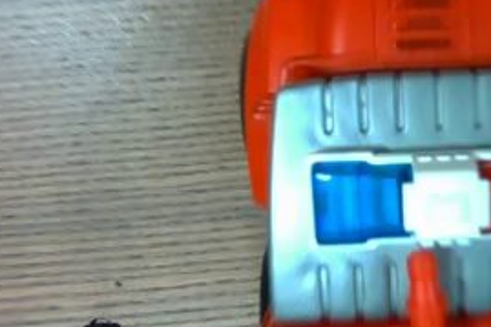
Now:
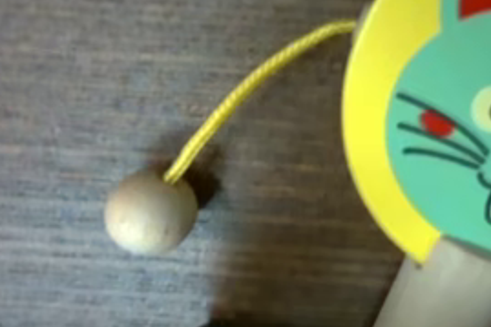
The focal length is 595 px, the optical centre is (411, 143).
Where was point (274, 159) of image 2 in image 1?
out of view
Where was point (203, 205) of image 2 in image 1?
out of view
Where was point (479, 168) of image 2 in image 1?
out of view
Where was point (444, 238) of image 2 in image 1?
out of view
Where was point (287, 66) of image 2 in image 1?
out of view
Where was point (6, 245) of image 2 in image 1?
out of view
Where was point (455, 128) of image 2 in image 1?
out of view
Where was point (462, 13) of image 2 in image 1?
out of view
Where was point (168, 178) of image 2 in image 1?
out of view
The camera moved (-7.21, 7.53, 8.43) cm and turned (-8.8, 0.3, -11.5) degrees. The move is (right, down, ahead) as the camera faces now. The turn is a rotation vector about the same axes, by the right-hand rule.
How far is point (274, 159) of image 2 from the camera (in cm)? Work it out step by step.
Same point in image 1: out of view, so can't triangulate
Estimated depth: about 8.6 cm
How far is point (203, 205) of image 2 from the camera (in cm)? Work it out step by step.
Same point in image 1: out of view, so can't triangulate
Estimated depth: about 8.9 cm
